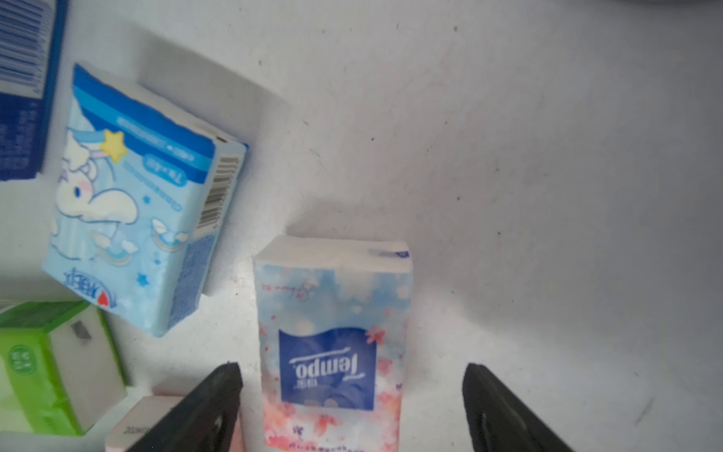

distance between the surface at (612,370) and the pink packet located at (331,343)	0.116 m
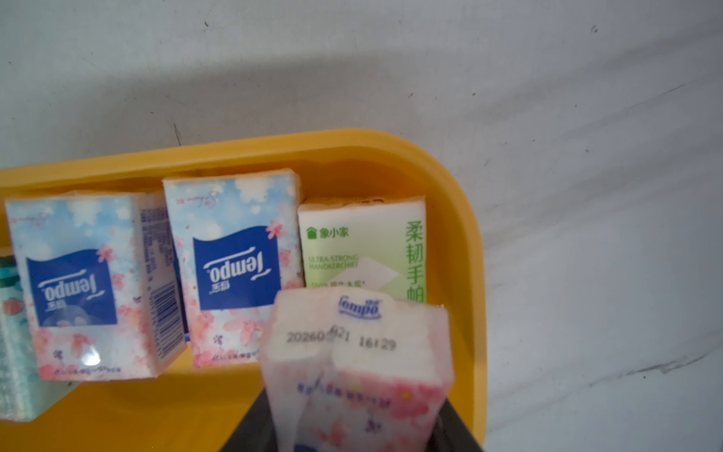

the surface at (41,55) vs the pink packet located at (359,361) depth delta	0.076 m
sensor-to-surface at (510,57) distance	0.153 m
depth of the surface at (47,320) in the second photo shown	0.104 m
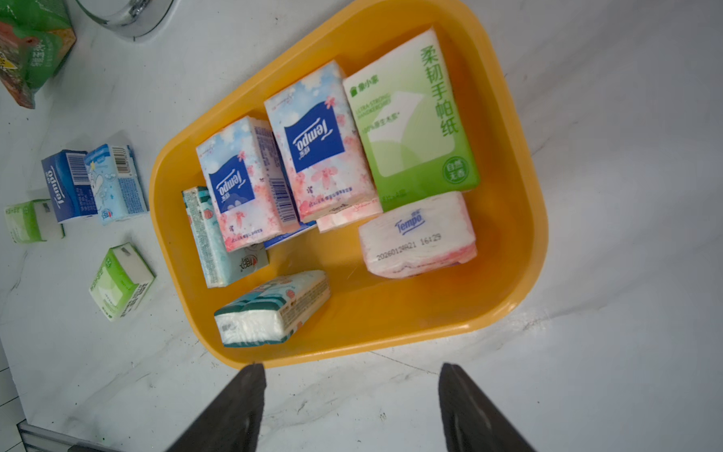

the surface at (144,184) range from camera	0.294 m
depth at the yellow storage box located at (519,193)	0.130 m
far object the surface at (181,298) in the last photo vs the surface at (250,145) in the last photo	the surface at (181,298) in the last photo
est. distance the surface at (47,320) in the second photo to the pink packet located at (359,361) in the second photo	0.132 m
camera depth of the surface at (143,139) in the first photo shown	0.079 m
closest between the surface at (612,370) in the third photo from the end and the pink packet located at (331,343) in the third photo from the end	the pink packet located at (331,343) in the third photo from the end
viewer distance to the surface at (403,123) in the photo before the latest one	0.155 m
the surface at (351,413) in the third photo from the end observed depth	0.095 m
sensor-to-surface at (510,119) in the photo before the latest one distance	0.158 m
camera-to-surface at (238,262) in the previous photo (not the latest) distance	0.104 m
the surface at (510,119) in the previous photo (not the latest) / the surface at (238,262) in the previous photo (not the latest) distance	0.160 m
